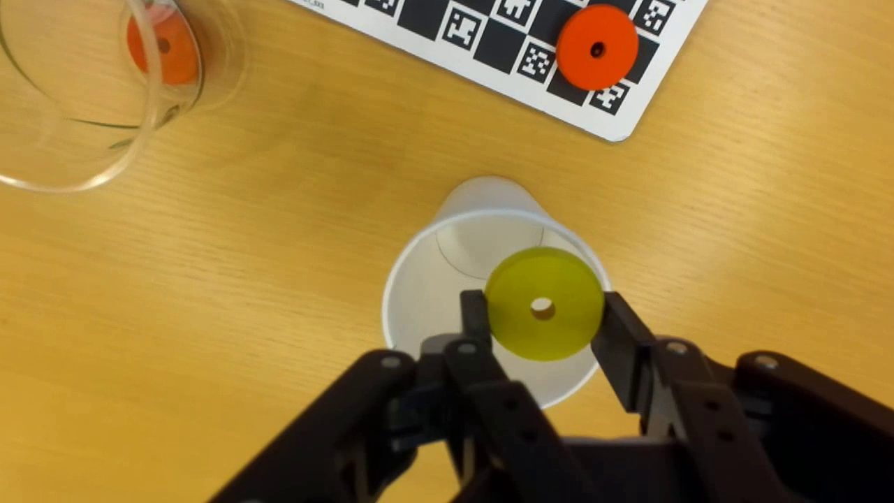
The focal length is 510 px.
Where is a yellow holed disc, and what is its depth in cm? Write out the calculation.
Location: (545, 295)
Opposite edges: (537, 247), (554, 359)
Size in pixels = √((554 − 537)² + (359 − 247)²) = 113 px
True size ≈ 3.6 cm
Distance = focal length × true size ÷ size in pixels = 510 × 3.6 ÷ 113 = 16.2 cm
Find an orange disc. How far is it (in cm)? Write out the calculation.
Location: (597, 47)
Opposite edges: (557, 47), (638, 47)
Size in pixels = 638 − 557 = 81 px
True size ≈ 3.7 cm
Distance = focal length × true size ÷ size in pixels = 510 × 3.7 ÷ 81 = 23.3 cm
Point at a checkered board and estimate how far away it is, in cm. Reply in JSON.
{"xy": [489, 39], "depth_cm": 24.9}
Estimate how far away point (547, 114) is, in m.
0.27
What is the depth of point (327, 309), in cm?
32.1
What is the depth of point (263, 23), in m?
0.26
